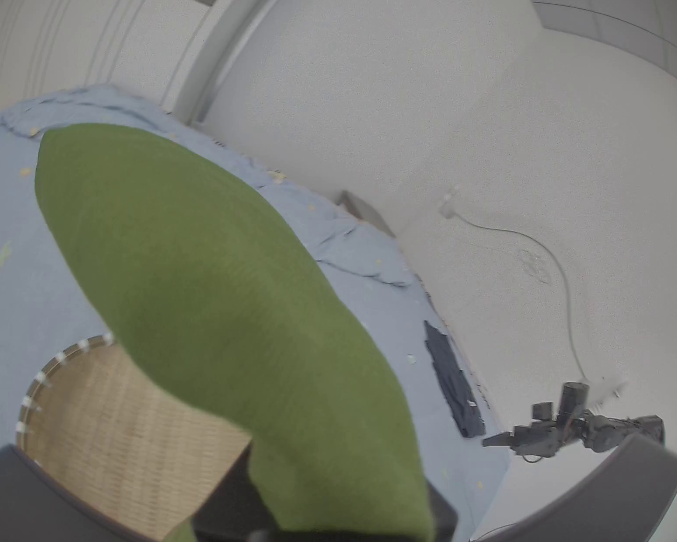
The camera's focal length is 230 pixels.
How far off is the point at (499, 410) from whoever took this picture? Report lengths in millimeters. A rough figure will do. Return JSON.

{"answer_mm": 830}

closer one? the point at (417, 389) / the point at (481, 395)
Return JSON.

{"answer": "point at (417, 389)"}

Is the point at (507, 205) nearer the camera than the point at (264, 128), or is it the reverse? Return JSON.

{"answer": "point at (507, 205)"}

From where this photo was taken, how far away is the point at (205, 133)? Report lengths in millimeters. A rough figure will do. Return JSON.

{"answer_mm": 1163}

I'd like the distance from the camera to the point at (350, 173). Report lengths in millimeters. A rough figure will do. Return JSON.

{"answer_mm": 1646}

